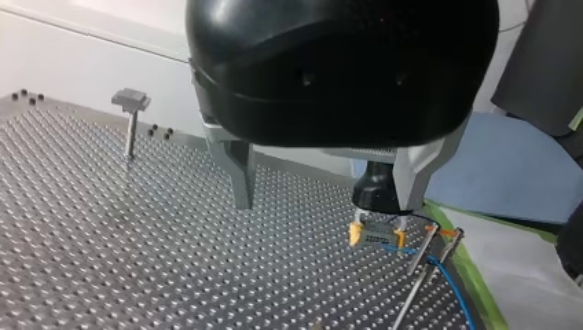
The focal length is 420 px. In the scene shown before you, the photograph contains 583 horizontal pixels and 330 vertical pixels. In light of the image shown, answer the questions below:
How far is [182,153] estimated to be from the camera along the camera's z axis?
75.3cm

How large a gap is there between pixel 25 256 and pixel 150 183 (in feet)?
0.71

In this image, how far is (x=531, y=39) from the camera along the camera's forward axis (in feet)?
4.45

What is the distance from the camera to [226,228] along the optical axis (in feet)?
1.92

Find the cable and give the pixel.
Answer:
(451, 285)

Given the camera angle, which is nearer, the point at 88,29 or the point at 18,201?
the point at 18,201

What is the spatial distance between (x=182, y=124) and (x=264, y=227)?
80.2 centimetres

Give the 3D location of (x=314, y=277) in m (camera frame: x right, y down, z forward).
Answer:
(0.023, 0.129, 0.544)

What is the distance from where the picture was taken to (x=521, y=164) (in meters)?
1.11

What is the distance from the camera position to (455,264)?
0.68 m

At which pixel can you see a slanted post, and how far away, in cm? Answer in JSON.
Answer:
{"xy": [417, 285], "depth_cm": 42.9}

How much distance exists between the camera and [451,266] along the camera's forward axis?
0.67 m

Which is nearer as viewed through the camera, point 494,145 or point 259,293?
point 259,293

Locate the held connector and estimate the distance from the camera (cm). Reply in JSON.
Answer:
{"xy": [374, 234], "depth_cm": 49.1}

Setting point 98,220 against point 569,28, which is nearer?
point 98,220

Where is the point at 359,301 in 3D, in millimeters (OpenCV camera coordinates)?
(80, 156, 526)

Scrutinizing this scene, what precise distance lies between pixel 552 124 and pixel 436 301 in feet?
3.16

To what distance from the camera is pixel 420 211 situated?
0.84 metres

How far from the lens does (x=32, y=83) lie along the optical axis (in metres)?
1.24

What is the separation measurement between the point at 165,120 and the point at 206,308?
0.97m
